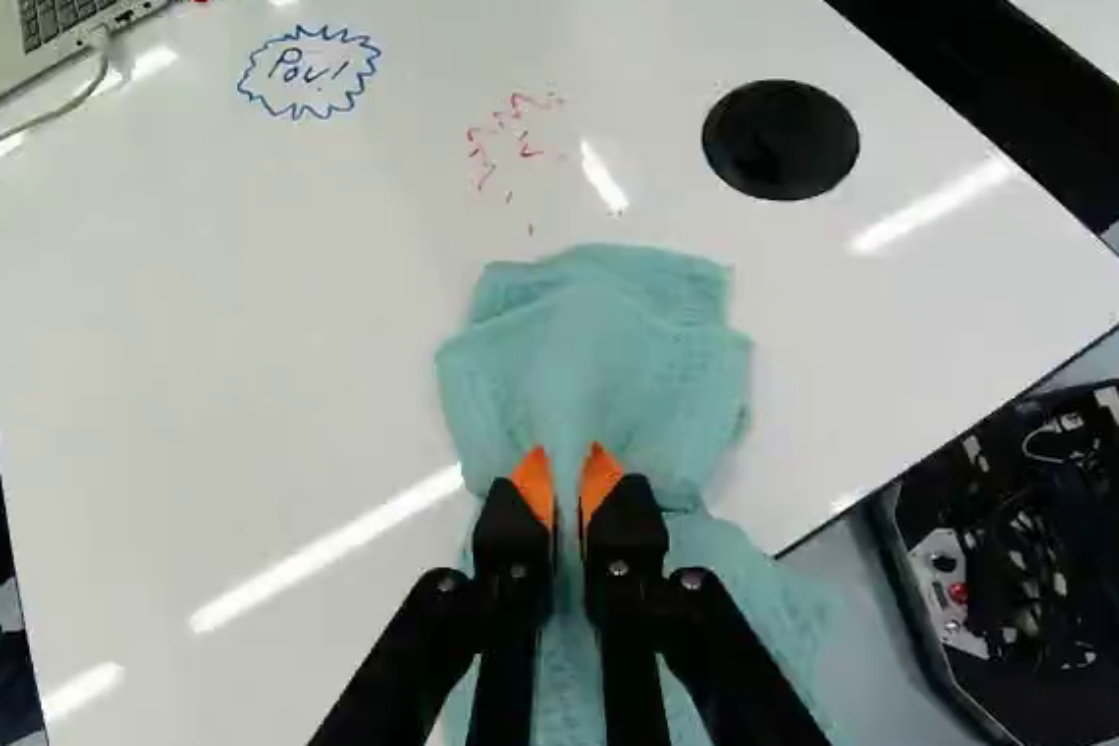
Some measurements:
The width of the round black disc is 3.6 inches.
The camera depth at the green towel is 8.5 inches.
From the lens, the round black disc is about 11.0 inches away.
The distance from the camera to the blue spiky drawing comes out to 13.4 inches.
